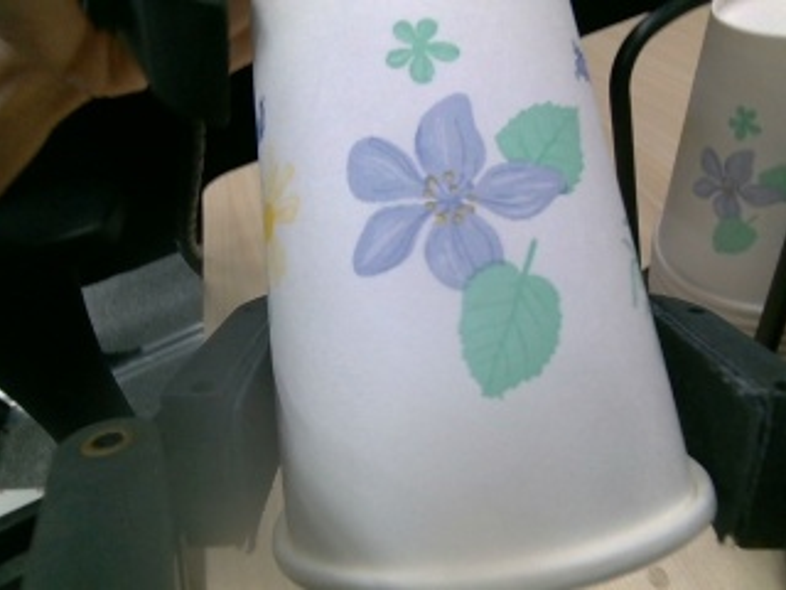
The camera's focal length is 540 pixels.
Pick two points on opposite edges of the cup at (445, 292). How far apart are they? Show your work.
Real size ≈ 4.3 cm
Edges: (269, 300), (642, 285)
Size in pixels = √((642 - 269)² + (300 - 285)²) = 373 px
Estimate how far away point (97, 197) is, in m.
0.355
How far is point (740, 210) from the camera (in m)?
0.149
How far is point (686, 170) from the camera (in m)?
0.162
